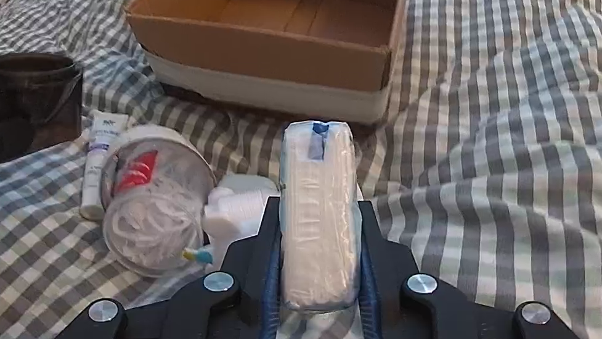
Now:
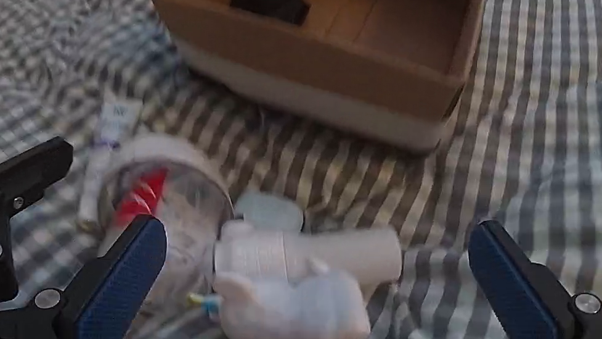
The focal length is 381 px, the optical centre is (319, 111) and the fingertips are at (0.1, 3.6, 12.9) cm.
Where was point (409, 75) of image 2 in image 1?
[345, 50]
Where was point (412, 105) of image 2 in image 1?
[355, 81]
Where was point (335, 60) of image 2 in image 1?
[285, 49]
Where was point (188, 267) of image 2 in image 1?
[181, 226]
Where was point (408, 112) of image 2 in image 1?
[352, 88]
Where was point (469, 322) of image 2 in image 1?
[429, 237]
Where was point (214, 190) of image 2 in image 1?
[198, 165]
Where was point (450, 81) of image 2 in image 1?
[380, 49]
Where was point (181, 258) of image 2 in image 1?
[175, 220]
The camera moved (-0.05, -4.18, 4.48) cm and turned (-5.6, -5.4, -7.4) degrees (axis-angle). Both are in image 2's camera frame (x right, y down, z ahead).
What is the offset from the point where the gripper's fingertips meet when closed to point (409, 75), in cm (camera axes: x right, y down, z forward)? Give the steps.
In image 1: (345, 50)
Lens distortion: small
With the camera's turn undone = (345, 50) rotated by (5.6, 5.4, 7.4) degrees = (393, 17)
Disparity in y = 17 - 75 = -58 px
Pixels from centre = 17 - 111 = -94 px
Depth = (focal length * move down - pixels from centre * move ahead) / disparity = (381 * (-4.18) - (-94) * 4.48) / (-58) = (-1592.58 - (-421.12)) / (-58) = -1171.46 / (-58) = 20.2 cm
Right of the camera: about 4.9 cm
Down from the camera: about -2.0 cm
From the fingertips = (right, down, depth) - fingertips = (4.9, -2.0, 20.2) - (0.1, 3.6, 12.9) = (4.8, -5.6, 7.3) cm
Is that point where the fingertips would close? no
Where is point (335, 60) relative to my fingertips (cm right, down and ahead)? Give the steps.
In image 1: (285, 49)
Lens distortion: small
With the camera's turn undone = (285, 49) rotated by (5.6, 5.4, 7.4) degrees = (331, 9)
Disparity in y = 9 - 60 = -51 px
Pixels from centre = 9 - 111 = -102 px
Depth = (focal length * move down - pixels from centre * move ahead) / disparity = (381 * (-4.18) - (-102) * 4.48) / (-51) = (-1592.58 - (-456.96)) / (-51) = -1135.62 / (-51) = 22.3 cm
Right of the camera = (x - centre x) * depth / focal length = (335 - 319) * 22.3 / 381 = 0.9 cm
Down from the camera = (y - centre y) * depth / focal length = (60 - 111) * 22.3 / 381 = -3.0 cm
From the fingertips = (right, down, depth) - fingertips = (0.9, -3.0, 22.3) - (0.1, 3.6, 12.9) = (0.8, -6.6, 9.4) cm
Is that point where the fingertips would close? no
